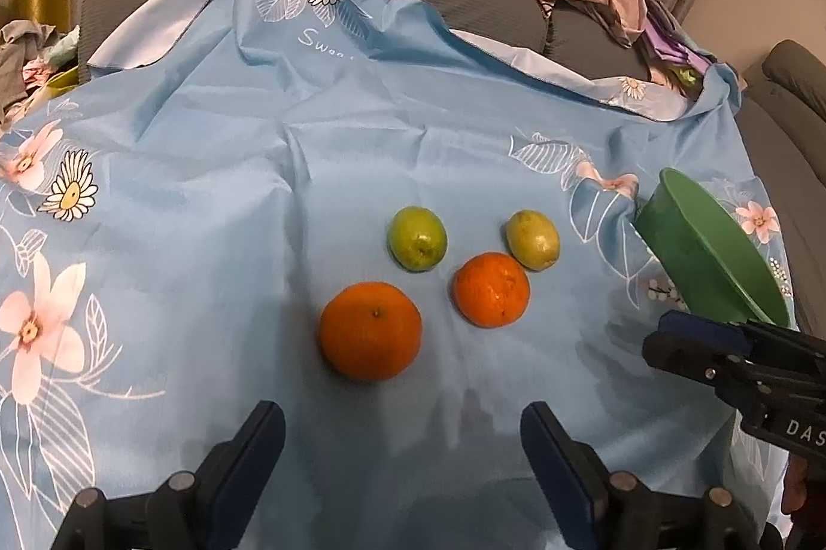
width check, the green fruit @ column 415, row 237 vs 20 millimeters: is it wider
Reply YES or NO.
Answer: YES
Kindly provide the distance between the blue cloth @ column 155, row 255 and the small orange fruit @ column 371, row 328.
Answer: 13.8 centimeters
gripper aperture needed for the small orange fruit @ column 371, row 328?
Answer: 4.4 centimeters
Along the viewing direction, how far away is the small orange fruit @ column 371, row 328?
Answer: 14.7 centimeters
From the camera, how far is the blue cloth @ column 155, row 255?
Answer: 17.2 centimeters
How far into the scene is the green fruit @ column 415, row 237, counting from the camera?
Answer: 19.9 centimeters
